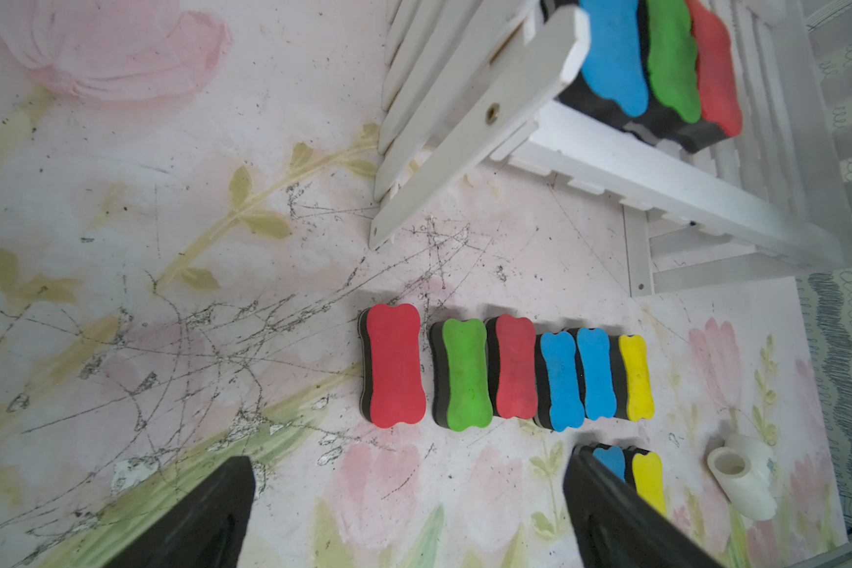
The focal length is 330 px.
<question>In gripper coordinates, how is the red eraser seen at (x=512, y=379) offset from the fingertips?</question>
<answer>right: 7.6 cm, down: 8.1 cm and forward: 12.9 cm</answer>
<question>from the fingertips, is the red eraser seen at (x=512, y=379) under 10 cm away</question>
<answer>no</answer>
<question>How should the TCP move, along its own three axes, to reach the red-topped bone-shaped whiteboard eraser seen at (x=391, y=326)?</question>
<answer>left: 1.2 cm, down: 2.9 cm and forward: 11.7 cm</answer>
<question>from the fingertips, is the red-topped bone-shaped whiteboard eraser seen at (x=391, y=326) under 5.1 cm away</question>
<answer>no</answer>
